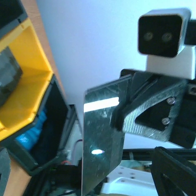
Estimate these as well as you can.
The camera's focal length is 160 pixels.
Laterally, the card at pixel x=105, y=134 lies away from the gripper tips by 2.0 centimetres to the right.
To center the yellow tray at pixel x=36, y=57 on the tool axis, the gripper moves 8.7 centimetres to the left and 1.2 centimetres up.
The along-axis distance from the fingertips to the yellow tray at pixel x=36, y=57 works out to 25.4 centimetres.
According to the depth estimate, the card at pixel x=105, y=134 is 12.2 centimetres from the camera.
